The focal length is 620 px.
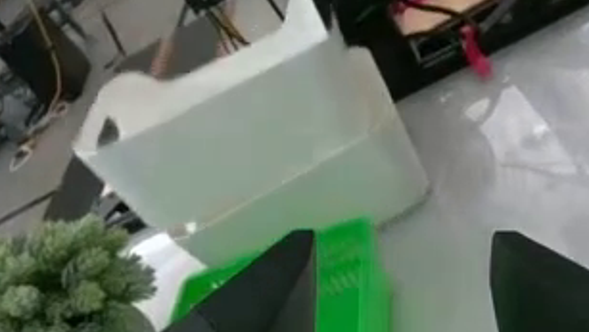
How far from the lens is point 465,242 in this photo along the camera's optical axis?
412 millimetres

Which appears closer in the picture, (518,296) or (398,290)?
(518,296)

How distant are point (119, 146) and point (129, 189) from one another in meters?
0.03

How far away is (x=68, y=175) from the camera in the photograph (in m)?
3.19

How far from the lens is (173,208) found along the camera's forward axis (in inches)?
17.50

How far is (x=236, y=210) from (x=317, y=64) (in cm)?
12.3

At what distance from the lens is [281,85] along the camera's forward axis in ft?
1.30

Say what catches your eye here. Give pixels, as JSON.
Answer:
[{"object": "green basket", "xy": [327, 315]}]

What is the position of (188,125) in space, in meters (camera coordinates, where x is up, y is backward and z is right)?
(0.026, -0.408, -0.067)

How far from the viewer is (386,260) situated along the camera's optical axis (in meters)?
0.44

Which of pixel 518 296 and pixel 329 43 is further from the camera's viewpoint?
pixel 329 43

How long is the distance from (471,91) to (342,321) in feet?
0.77

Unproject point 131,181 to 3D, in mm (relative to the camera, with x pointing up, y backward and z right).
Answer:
(-10, -431, -109)

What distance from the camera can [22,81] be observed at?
3.97 meters

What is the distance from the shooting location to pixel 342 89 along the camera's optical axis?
0.41 meters

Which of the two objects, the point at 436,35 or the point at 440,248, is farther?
the point at 436,35

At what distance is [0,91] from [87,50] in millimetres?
598

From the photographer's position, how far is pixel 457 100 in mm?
532
